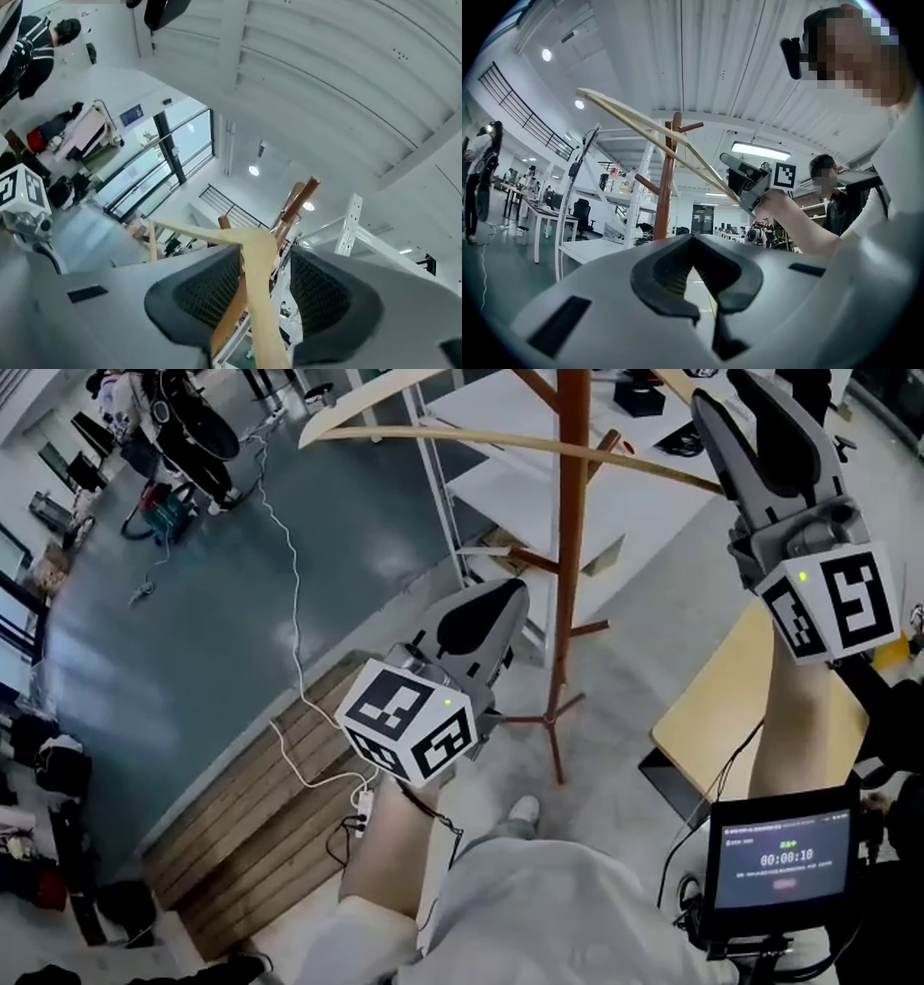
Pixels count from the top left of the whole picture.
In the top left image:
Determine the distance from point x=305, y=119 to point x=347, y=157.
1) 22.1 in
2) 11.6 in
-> 1
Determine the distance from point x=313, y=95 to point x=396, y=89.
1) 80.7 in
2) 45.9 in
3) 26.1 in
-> 3
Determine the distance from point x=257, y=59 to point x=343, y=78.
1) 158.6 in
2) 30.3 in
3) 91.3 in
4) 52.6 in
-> 2
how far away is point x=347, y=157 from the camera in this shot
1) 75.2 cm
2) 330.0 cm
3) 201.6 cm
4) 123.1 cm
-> 4
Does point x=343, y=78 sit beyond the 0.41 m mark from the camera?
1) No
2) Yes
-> 2
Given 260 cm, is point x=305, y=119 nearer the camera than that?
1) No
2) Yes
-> 2
